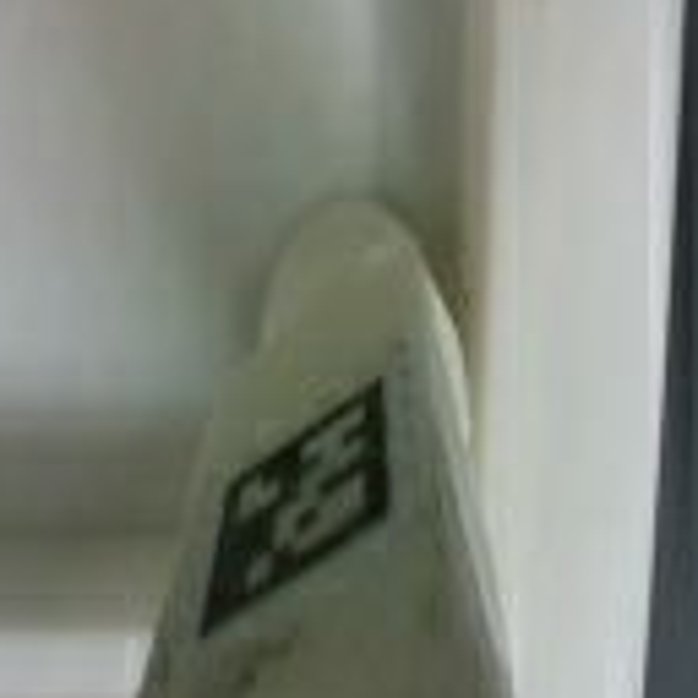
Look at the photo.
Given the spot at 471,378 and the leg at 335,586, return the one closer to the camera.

leg at 335,586

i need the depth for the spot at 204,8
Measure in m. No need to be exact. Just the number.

0.15

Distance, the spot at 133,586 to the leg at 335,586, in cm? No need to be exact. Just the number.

8

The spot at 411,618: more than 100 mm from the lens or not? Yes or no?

No.

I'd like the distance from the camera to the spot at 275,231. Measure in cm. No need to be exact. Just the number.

15

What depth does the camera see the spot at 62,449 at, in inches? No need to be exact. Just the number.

6

